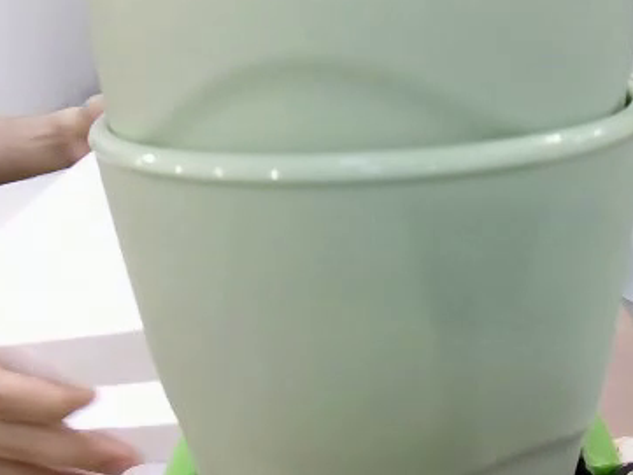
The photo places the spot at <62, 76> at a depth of 265 cm.
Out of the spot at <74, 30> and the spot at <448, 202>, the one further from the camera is the spot at <74, 30>.
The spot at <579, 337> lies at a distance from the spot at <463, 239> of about 3 cm.
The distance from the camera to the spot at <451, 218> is 6 cm.
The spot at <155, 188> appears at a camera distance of 7 cm.
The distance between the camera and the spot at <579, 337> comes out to 8 cm.
